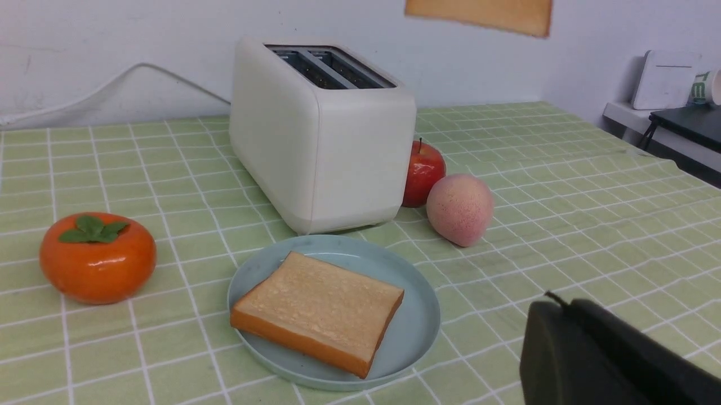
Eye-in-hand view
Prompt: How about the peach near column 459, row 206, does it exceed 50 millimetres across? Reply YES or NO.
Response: YES.

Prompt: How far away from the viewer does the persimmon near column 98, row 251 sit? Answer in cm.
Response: Around 38.8 centimetres.

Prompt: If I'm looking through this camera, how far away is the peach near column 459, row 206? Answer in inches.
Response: Around 21.6 inches.

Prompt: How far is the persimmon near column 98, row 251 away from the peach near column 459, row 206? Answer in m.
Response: Around 0.346 metres.

